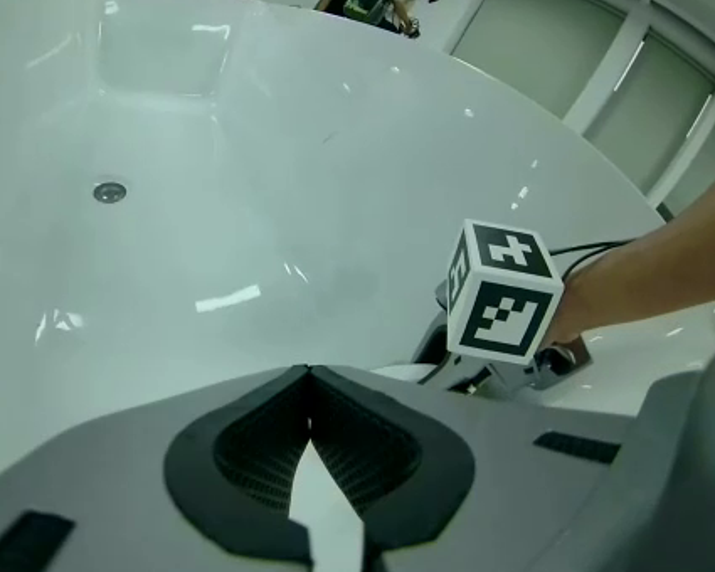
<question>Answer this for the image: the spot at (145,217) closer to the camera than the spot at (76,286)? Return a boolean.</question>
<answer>False</answer>
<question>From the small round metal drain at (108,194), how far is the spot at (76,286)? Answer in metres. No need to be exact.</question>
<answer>About 0.22 meters</answer>
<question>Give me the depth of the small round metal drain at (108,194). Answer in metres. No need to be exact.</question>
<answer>About 0.32 meters</answer>
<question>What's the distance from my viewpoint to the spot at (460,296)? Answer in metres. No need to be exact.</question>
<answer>About 0.18 meters</answer>
